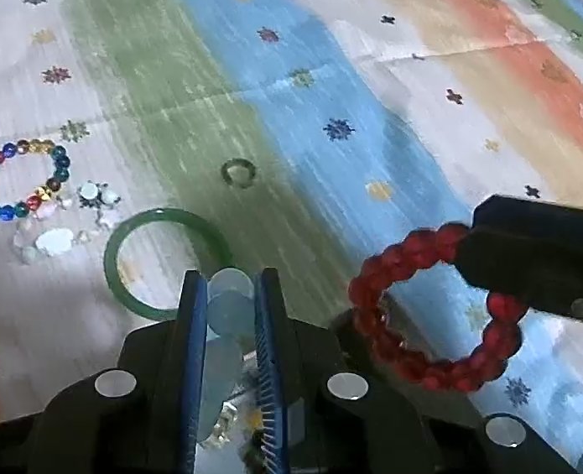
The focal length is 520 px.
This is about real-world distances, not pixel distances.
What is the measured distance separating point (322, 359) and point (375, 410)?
0.057 feet

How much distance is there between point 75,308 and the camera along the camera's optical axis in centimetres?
26.6

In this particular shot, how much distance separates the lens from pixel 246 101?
38.7cm

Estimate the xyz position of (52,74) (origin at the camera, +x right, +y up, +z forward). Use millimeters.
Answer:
(-184, 123, 353)

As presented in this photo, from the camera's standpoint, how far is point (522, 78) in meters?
0.509

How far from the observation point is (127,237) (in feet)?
0.984

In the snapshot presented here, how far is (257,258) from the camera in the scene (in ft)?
1.041

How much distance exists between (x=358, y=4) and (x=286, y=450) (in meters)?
0.514

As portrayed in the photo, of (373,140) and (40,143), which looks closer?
(40,143)

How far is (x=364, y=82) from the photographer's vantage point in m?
0.430

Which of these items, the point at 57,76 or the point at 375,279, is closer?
the point at 375,279

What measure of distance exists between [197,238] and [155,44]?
19.0cm

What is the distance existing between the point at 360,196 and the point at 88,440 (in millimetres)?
310

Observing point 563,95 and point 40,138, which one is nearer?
point 40,138

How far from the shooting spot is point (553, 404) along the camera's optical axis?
0.997 ft

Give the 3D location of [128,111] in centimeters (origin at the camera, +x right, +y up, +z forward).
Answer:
(-11.8, 9.0, 35.3)

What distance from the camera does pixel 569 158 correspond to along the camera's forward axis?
453 mm
